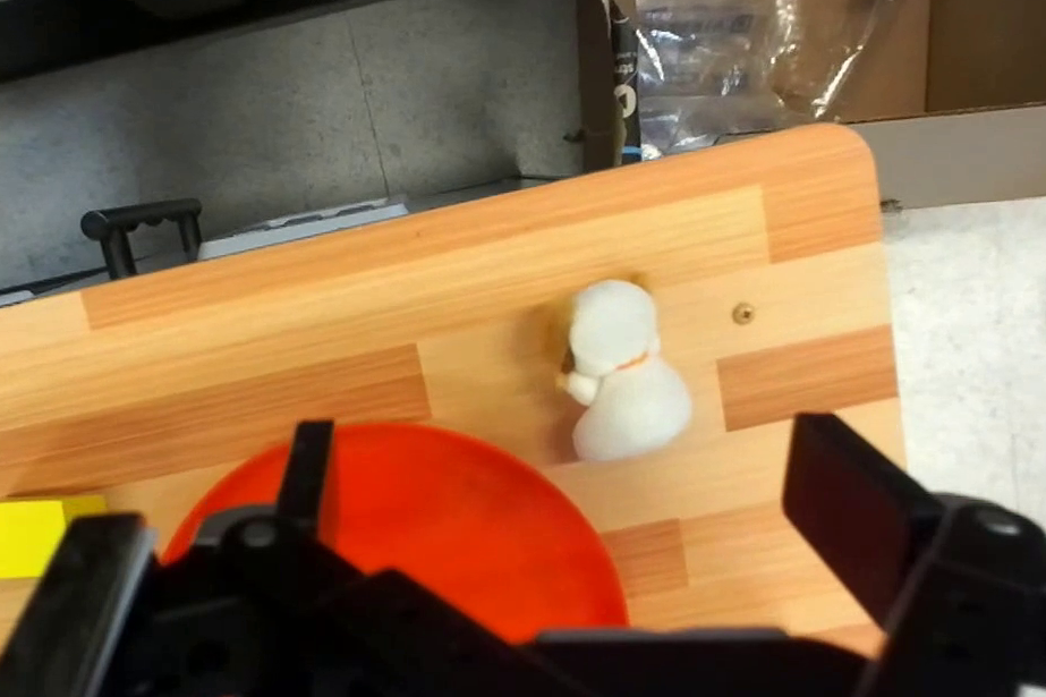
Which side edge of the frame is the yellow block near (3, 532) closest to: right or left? left
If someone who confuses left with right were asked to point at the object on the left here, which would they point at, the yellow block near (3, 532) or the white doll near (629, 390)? the white doll
